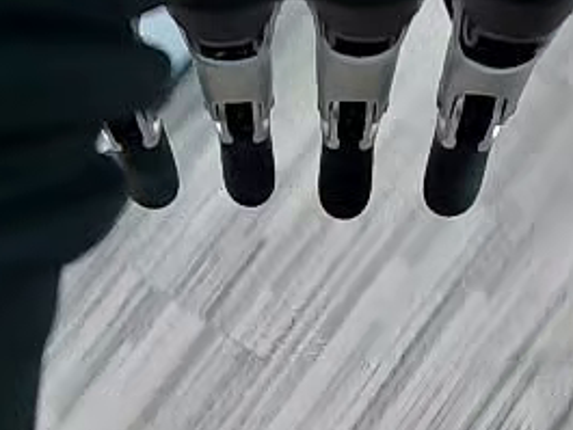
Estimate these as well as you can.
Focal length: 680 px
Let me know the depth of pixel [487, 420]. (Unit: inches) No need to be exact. 28 in
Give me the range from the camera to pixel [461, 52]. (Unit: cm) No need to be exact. 14 cm
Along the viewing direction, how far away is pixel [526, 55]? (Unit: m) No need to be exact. 0.14 m
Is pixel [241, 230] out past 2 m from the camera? No
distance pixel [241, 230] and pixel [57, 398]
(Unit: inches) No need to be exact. 15 in
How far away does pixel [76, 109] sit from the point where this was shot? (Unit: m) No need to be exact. 0.07 m
